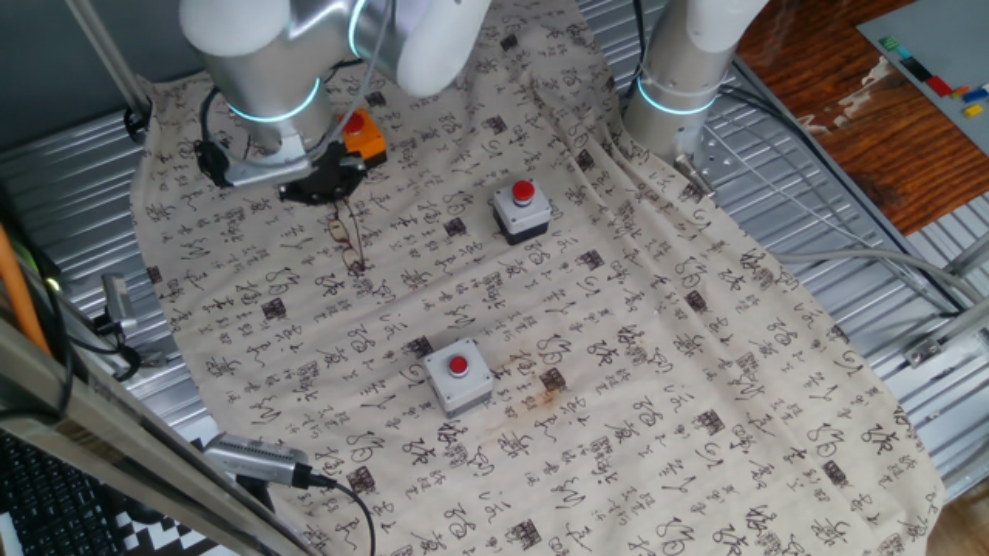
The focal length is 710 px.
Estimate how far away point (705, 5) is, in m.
0.888
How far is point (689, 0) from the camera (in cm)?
89.6
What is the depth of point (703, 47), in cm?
96.2
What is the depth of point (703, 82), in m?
1.025
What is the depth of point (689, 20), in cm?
92.7
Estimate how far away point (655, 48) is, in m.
1.019
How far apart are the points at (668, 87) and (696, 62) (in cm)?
6.4
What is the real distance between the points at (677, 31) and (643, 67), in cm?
11.4
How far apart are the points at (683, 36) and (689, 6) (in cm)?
5.9
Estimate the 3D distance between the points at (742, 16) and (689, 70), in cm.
10.5
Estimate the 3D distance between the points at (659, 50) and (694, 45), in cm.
6.3
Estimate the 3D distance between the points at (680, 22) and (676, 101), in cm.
13.8
